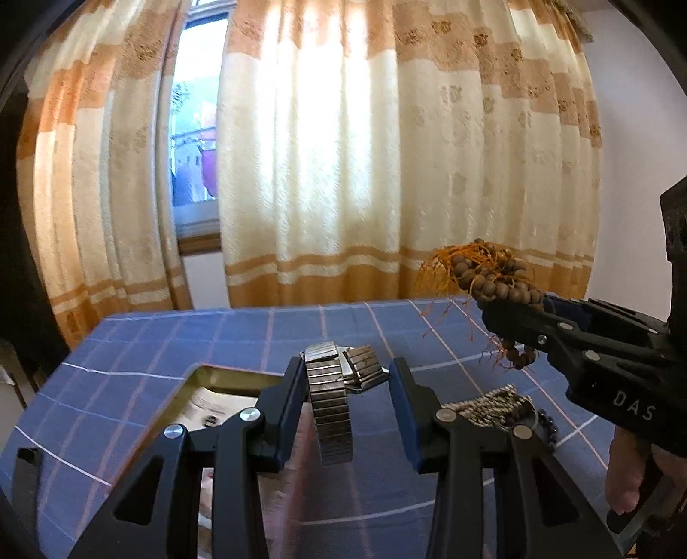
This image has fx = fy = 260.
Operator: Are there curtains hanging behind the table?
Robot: Yes, cream and orange-brown curtains hang behind the table.
Operator: distance camera the spot at column 179, row 357
Answer in a sentence.
Robot: Relative to the camera, the spot at column 179, row 357 sits at a depth of 0.337 meters.
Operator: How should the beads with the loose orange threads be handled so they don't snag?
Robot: Lift gently, keeping threads clear.
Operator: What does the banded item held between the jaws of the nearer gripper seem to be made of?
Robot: It seems to be made of silver-coloured metal.
Operator: Based on this photo, what's the distance between the spot at column 144, row 338 and the woven metal strap located at column 490, row 409? Answer in a sentence.
Robot: The straight-line distance between the spot at column 144, row 338 and the woven metal strap located at column 490, row 409 is 0.542 meters.
